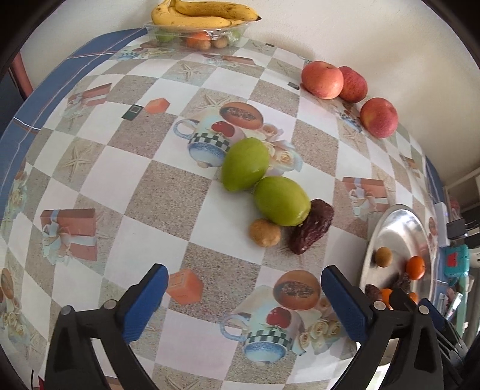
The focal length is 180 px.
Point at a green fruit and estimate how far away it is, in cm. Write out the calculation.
Location: (280, 199)
Endpoints: (261, 180), (302, 221)
Size in the image = √((302 - 261)² + (221 - 180)²) = 58 px
Physical size ≈ 4.9 cm
Depth = focal length × physical size / size in the image = 180 × 4.9 / 58 = 15.2 cm
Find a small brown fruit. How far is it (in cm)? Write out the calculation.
Location: (264, 232)
Endpoints: (250, 225), (279, 241)
Size in the image = √((279 - 250)² + (241 - 225)²) = 33 px
Physical size ≈ 2.7 cm
Depth = focal length × physical size / size in the image = 180 × 2.7 / 33 = 14.7 cm
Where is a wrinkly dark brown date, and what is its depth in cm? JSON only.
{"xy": [315, 225], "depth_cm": 15.4}
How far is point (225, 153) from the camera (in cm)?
18.2
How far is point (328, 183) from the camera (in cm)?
20.0
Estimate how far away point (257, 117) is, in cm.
20.2
